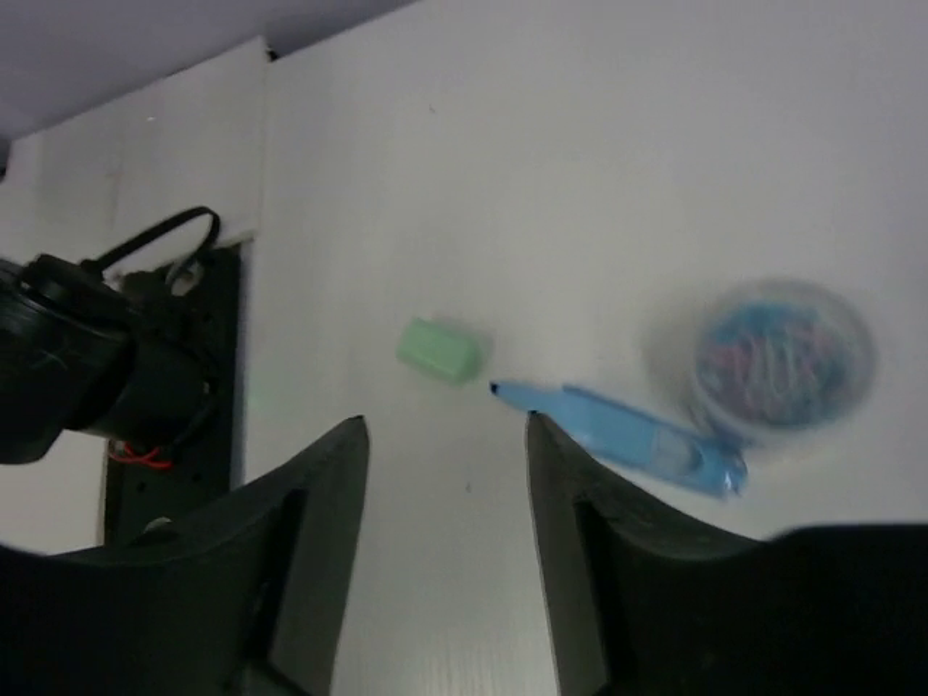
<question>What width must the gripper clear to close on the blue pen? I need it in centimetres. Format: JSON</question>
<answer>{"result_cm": 2.4}</answer>
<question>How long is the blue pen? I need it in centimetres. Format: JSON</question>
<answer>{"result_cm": 12.0}</answer>
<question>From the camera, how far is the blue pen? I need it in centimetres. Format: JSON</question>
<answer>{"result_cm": 24.8}</answer>
